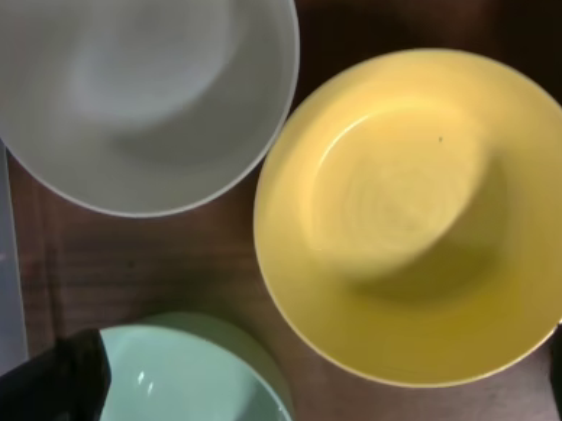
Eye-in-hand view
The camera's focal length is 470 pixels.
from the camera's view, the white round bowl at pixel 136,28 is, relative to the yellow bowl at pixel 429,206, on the left.
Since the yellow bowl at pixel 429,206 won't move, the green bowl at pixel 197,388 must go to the right in the image to meet it.
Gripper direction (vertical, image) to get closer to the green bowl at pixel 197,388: down.
